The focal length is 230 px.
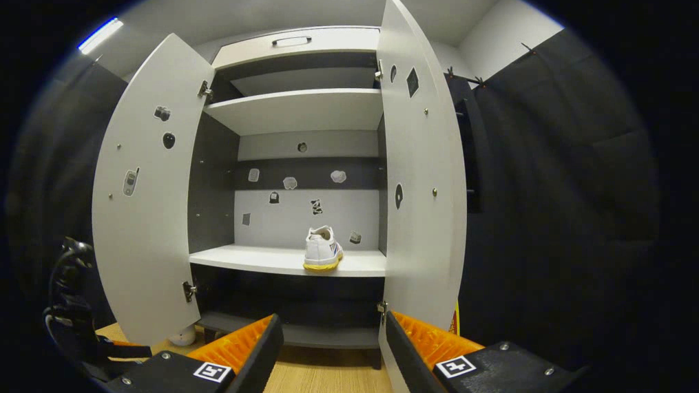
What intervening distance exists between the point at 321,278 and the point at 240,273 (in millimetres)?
282

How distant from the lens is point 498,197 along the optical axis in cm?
83.8

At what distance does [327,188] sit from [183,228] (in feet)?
1.49

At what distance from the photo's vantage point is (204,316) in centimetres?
38.9

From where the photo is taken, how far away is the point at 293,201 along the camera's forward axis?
2.300 ft

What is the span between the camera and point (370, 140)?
725mm

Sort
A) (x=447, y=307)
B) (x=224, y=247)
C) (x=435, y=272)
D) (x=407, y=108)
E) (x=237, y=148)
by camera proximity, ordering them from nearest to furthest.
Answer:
(x=447, y=307) → (x=435, y=272) → (x=407, y=108) → (x=224, y=247) → (x=237, y=148)

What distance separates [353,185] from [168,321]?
0.69 meters

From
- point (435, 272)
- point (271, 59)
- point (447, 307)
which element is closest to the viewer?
point (447, 307)

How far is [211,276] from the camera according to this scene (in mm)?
492

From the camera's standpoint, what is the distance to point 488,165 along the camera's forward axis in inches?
34.67

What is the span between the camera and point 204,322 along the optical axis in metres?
0.37

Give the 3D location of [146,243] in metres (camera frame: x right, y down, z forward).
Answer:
(-0.386, 0.093, 0.275)

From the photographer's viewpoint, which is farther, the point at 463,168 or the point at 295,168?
the point at 295,168

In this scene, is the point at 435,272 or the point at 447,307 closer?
the point at 447,307

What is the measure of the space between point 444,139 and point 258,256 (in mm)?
505

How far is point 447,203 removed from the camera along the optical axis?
17.7 cm

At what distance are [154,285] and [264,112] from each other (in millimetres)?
574

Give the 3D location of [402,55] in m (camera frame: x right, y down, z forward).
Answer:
(0.088, -0.251, 0.269)

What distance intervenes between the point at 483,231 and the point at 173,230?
3.580 ft

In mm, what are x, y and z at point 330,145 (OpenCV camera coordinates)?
(-60, -196, 722)

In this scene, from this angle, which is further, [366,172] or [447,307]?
[366,172]

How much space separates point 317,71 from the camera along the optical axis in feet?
1.91
